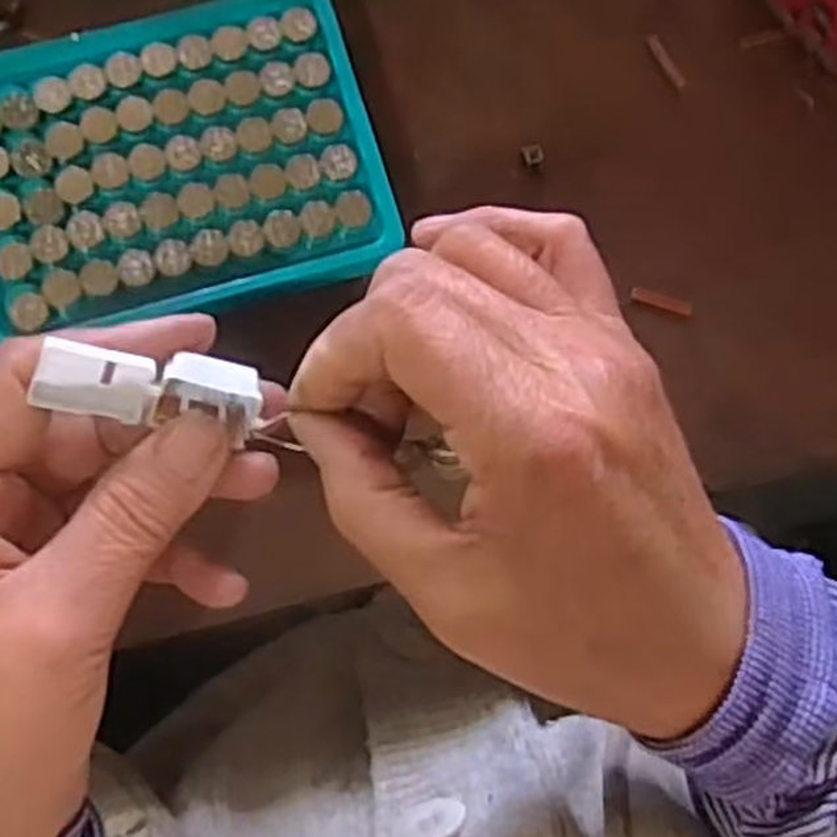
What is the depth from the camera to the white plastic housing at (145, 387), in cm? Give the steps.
Opposite edges: (32, 374), (264, 403)
Actual span across the view ≈ 5.9 cm
Span in pixels = sqrt((264 - 32)^2 + (403 - 374)^2) = 234 px
Focal length ≈ 1000 px
Depth = focal length * actual span / span in pixels = 1000 * 5.9 / 234 = 25.2 cm
